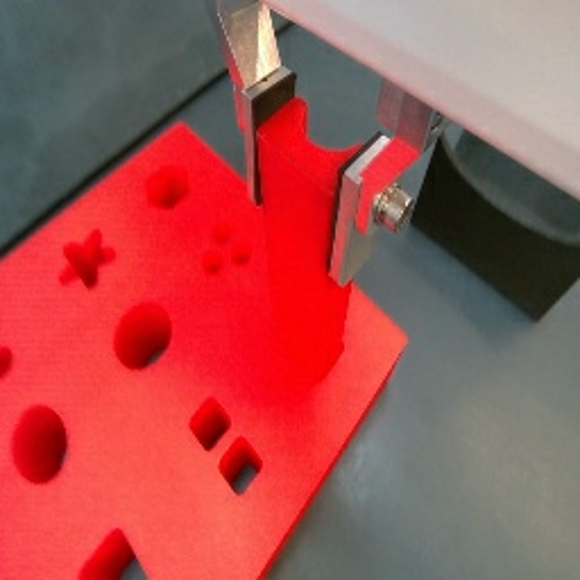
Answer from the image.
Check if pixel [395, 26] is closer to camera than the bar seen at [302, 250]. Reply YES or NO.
YES
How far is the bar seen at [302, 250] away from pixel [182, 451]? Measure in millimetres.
108
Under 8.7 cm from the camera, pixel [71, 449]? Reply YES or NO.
NO
